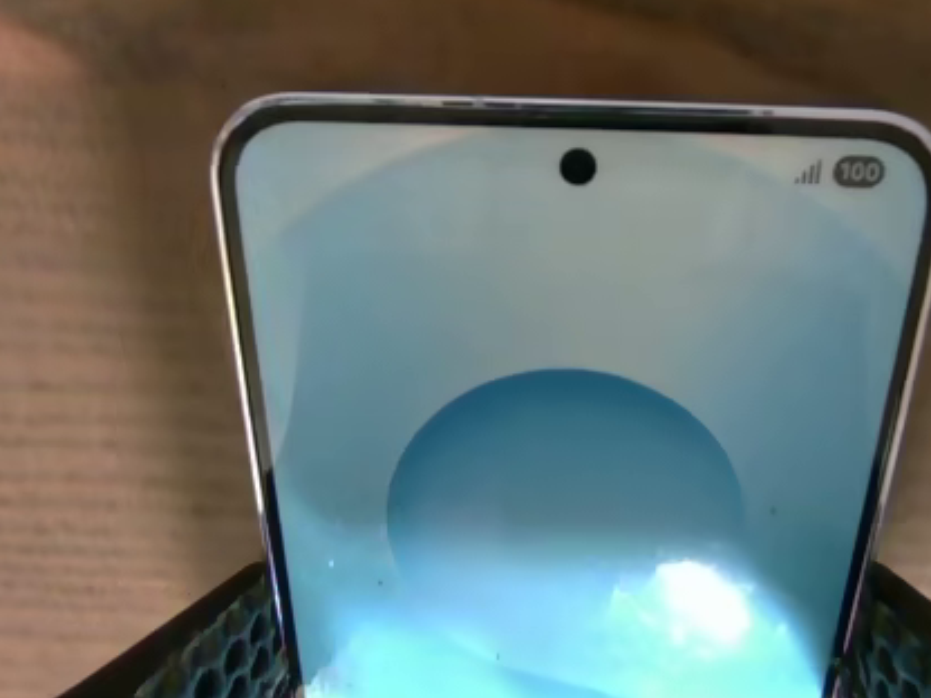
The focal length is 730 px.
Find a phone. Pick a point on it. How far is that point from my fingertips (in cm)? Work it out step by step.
Where the fingertips would meet: at (547, 611), depth ~ 9.5 cm
Phone: at (580, 298), depth ~ 7.1 cm
Ahead = object depth - fingertip depth = 7.1 - 9.5 = -2.4 cm
Right of the fingertips ~ 0.4 cm
Down from the fingertips ~ -3.9 cm
Total distance = sqrt(ahead**2 + right**2 + down**2) = sqrt((-2.4)**2 + 0.4**2 + (-3.9)**2) = 4.6 cm
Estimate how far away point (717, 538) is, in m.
0.080
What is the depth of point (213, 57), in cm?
7.2
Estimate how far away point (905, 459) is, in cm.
8.8
